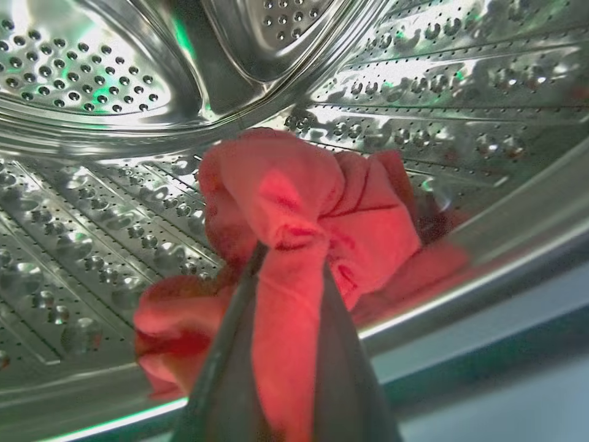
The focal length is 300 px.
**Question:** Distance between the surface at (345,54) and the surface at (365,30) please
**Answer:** roughly 31 millimetres

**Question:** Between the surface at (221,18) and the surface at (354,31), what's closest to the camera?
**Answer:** The surface at (221,18) is nearer.

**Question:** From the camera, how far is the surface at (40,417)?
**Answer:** Depth: 117 millimetres.

